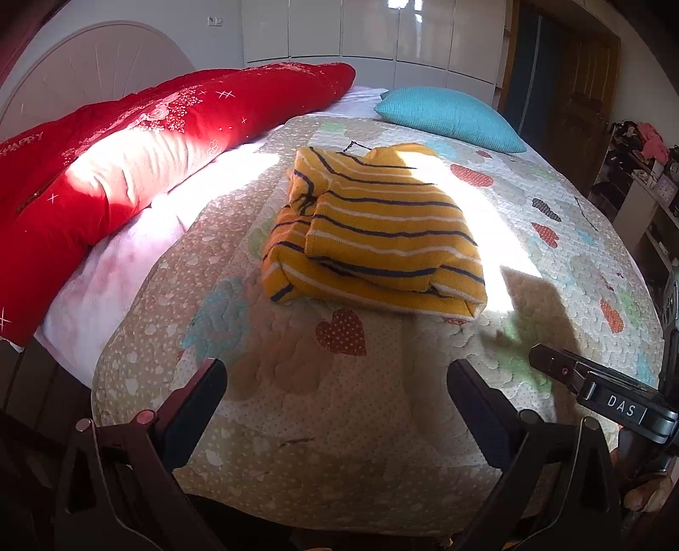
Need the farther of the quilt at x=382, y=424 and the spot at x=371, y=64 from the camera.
That's the spot at x=371, y=64.
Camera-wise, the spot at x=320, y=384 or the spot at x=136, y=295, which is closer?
The spot at x=320, y=384.
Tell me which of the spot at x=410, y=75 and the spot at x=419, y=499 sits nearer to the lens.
The spot at x=419, y=499 is closer to the camera.
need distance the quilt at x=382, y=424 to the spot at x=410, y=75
Just about 2258 mm.
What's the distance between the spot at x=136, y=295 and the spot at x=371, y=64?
~2204 mm
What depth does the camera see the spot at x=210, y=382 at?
The spot at x=210, y=382 sits about 90 mm away.
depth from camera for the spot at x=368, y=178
277 mm from the camera.
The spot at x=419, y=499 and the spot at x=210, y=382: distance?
Roughly 158 mm in a straight line.
